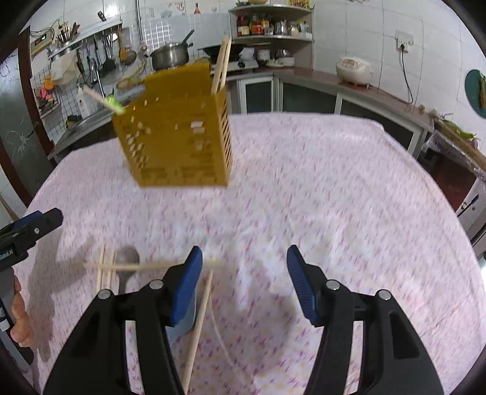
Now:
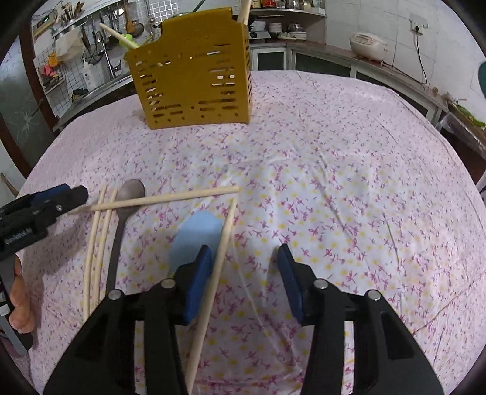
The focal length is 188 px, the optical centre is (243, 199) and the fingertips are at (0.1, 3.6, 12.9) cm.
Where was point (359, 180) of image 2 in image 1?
[323, 246]
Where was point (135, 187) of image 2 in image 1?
[130, 254]
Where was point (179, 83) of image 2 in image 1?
[162, 150]
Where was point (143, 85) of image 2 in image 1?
[129, 148]
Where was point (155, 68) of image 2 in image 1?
[139, 133]
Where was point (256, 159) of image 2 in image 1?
[230, 232]
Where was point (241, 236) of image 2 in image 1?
[217, 301]
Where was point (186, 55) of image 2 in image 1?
[167, 123]
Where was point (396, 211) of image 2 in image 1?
[357, 272]
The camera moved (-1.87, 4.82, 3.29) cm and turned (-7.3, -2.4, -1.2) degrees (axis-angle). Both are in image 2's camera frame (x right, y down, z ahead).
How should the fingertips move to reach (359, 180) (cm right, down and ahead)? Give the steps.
Same point in image 1: (323, 246)
Lens distortion: too large to triangulate
Depth ~ 15.8 cm
Right of the camera ~ 11.4 cm
Down from the camera ~ -1.9 cm
Offset = (right, down, depth) - fingertips = (11.4, -1.9, 15.8) - (0.1, 3.6, 12.9) = (11.3, -5.5, 2.9) cm
Between the fingers? no
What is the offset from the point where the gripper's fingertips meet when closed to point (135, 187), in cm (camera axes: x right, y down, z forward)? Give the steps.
Same point in image 1: (130, 254)
Lens distortion: too large to triangulate
Depth ~ 16.1 cm
Right of the camera ~ -10.6 cm
Down from the camera ~ -1.1 cm
Offset = (right, down, depth) - fingertips = (-10.6, -1.1, 16.1) - (0.1, 3.6, 12.9) = (-10.7, -4.7, 3.2) cm
Between the fingers? no
